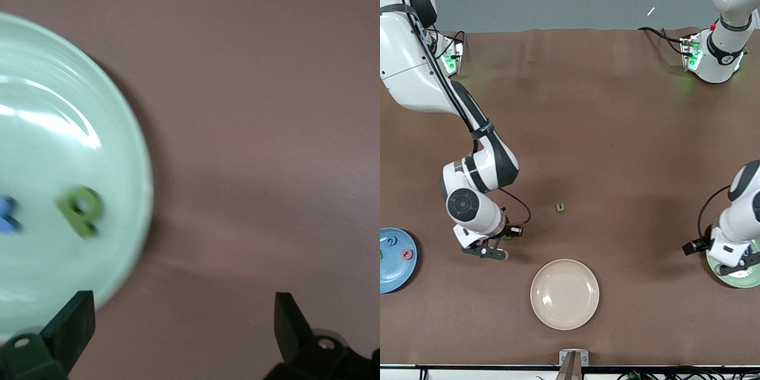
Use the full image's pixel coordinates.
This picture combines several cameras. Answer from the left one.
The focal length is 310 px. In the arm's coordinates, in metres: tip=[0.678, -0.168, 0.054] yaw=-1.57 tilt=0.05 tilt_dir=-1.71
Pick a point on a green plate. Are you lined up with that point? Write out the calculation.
Green plate: at (117, 142)
Where the gripper would land: (185, 272)
Gap right in the picture ≈ -0.042 m
Gap up in the picture ≈ 0.092 m
Picture right, in the arm's axes = (cos(yaw), sin(yaw)) = (cos(-1.57), sin(-1.57)) = (0.001, -1.000)
Picture up, in the arm's axes = (-sin(yaw), cos(yaw)) = (1.000, 0.001)
Move = gap right × picture right + gap up × picture up = -0.042 × (0.001, -1.000) + 0.092 × (1.000, 0.001) = (0.092, 0.042) m
Target = tip + move = (0.678, -0.168) + (0.092, 0.042) = (0.770, -0.126) m
Distance to move = √(0.092² + 0.042²) = 0.101 m
Lined up (within 0.02 m)? 0.101 ≥ 0.02, so no
